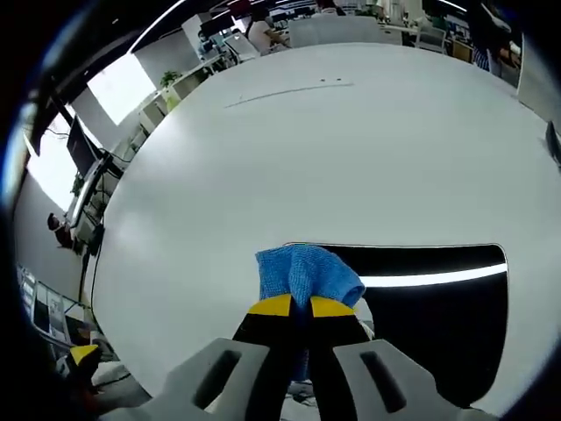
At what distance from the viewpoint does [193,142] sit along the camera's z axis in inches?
12.60

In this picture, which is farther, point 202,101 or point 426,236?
point 202,101

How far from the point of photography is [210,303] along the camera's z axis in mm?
151

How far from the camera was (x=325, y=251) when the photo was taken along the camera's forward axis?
122 mm

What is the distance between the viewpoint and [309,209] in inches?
6.86

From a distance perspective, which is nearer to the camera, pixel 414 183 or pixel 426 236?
pixel 426 236

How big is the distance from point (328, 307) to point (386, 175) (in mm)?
144

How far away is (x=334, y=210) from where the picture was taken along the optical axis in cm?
16.7

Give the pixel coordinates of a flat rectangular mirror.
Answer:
(438, 307)

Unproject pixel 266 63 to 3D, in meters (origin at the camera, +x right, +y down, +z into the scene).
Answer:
(-0.100, -0.592, 0.545)

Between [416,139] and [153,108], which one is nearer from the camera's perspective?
[416,139]

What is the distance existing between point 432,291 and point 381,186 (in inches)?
4.35

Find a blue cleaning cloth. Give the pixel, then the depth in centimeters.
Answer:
[308, 273], 11.1 centimeters

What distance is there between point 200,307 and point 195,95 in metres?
0.84

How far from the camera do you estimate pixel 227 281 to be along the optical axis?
0.519 ft

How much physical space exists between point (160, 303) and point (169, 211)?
13.4 cm

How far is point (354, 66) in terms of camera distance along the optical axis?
353 mm

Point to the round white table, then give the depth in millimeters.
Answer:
(350,149), 201 millimeters

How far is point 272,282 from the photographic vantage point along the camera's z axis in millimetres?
116

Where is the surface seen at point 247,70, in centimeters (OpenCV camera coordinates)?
(-17.2, -56.2, 55.0)
